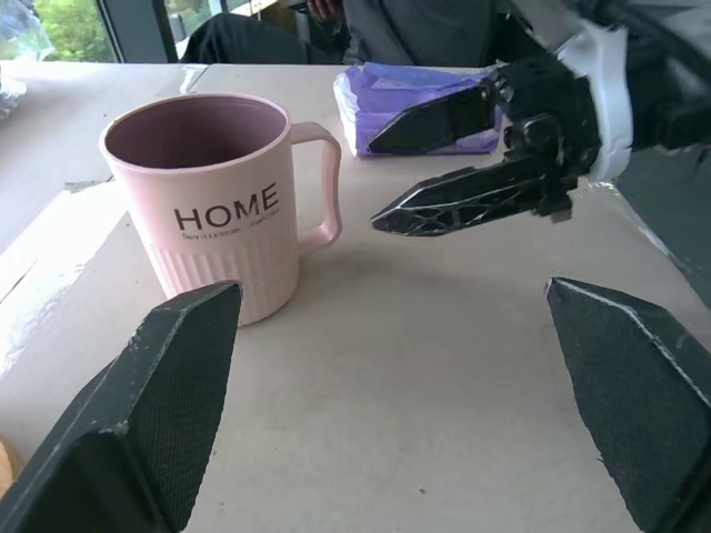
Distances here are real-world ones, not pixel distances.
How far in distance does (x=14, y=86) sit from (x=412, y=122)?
461 millimetres

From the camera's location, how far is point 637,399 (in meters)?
0.070

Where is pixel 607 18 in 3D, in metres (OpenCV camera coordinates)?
(0.093, -0.093, 0.159)

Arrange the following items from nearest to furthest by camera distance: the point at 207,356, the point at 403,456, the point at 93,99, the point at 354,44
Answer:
the point at 207,356 < the point at 403,456 < the point at 93,99 < the point at 354,44

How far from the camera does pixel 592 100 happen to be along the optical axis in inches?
6.65

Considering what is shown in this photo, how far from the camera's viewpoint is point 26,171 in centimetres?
34.2

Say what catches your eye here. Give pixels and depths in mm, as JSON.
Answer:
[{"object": "mug", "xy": [212, 201], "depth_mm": 172}]

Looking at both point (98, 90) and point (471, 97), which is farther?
point (98, 90)

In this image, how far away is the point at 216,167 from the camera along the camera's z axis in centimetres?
16.3

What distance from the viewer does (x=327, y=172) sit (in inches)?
8.95

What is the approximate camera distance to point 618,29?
160mm

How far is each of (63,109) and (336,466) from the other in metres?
0.442

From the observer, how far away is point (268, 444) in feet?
0.594

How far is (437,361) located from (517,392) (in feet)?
0.127

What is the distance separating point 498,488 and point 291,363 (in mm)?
104

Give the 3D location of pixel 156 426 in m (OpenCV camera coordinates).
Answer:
(-0.028, 0.022, 0.061)

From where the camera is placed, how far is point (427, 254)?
267 mm

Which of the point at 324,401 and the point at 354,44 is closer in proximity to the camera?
the point at 324,401
